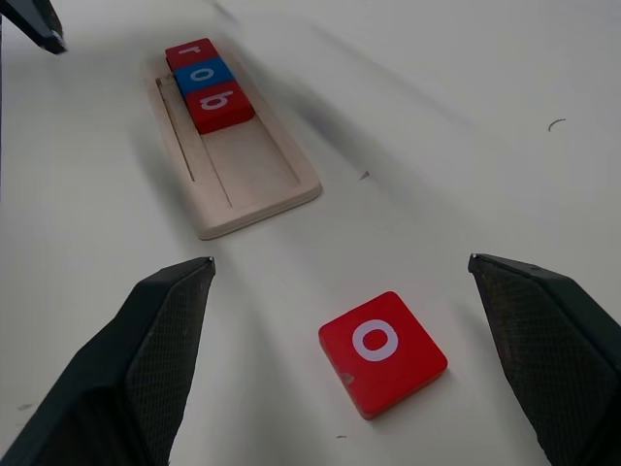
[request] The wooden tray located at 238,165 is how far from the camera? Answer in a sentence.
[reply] Seen from the camera, the wooden tray located at 238,165 lies at a depth of 18.3 centimetres.
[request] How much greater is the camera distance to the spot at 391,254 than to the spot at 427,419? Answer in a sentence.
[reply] From the camera, the spot at 391,254 is more distant than the spot at 427,419 by 4.2 centimetres.
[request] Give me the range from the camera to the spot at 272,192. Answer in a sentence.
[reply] Seen from the camera, the spot at 272,192 lies at a depth of 17.1 centimetres.
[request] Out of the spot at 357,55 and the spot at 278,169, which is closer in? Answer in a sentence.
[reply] Of the two, the spot at 357,55 and the spot at 278,169, the one nearest the camera is the spot at 278,169.
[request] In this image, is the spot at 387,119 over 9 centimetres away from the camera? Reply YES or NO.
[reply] YES.
